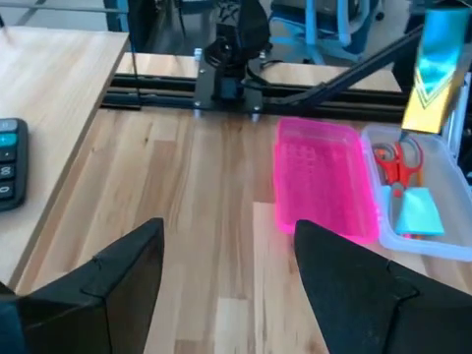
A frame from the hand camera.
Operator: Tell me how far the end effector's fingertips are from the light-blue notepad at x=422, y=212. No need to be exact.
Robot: 17 inches.
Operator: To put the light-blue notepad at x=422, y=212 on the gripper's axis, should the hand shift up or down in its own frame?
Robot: Down.
